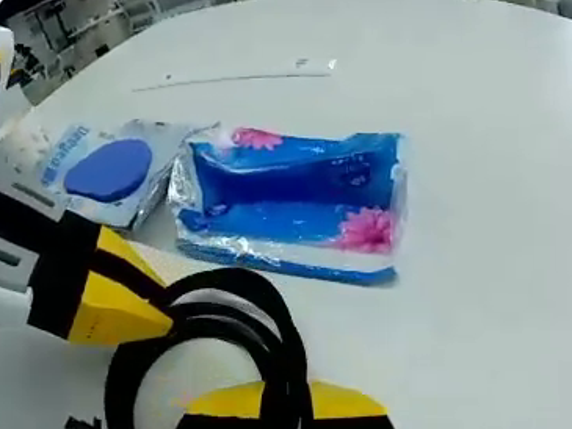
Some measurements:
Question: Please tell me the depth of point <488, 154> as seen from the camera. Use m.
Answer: 0.201

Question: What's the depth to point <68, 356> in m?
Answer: 0.152

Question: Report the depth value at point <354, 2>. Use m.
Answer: 0.586

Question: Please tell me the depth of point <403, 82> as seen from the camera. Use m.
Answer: 0.290

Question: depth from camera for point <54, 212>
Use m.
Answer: 0.135

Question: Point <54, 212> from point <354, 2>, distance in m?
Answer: 0.687

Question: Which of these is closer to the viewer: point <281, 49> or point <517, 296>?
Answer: point <517, 296>

